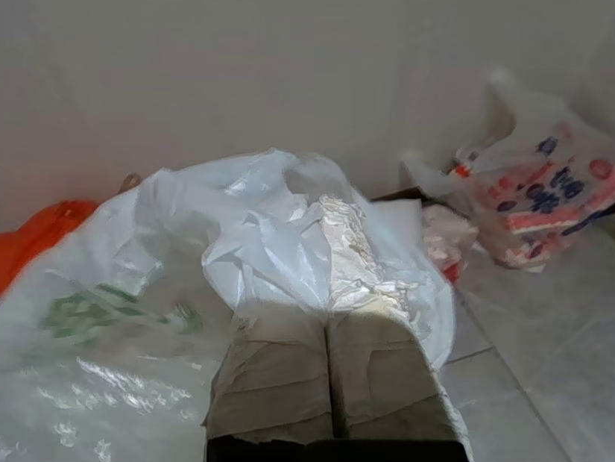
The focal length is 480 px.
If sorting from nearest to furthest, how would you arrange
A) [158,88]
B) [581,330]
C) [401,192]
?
[158,88]
[581,330]
[401,192]

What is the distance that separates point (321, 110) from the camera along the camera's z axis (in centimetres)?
84.2

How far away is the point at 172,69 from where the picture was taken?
687mm

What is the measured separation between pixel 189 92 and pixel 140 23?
0.13 meters

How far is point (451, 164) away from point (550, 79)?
0.795 ft

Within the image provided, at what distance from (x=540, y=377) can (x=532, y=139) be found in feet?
1.36

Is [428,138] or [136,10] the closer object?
[136,10]

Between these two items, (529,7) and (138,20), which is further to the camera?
(529,7)

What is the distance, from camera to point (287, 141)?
2.839 ft

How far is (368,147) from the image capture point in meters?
0.95

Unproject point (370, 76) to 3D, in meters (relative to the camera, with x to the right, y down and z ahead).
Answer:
(0.104, -0.258, 0.826)

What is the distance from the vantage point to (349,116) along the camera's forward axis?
0.87m

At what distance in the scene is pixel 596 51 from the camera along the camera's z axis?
976mm

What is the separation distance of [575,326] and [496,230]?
0.22 m

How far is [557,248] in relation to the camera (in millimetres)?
963

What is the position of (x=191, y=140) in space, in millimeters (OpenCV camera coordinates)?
(-193, -148, 787)

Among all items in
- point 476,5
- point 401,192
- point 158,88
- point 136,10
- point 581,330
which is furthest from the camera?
point 401,192

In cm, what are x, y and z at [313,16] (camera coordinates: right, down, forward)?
(0.7, -31.1, 70.9)

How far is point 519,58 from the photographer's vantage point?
3.016 ft

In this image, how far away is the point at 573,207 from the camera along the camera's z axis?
895mm

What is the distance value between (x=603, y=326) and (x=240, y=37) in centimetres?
80.6

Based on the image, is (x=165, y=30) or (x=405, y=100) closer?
(x=165, y=30)

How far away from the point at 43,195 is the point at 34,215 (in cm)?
4.3
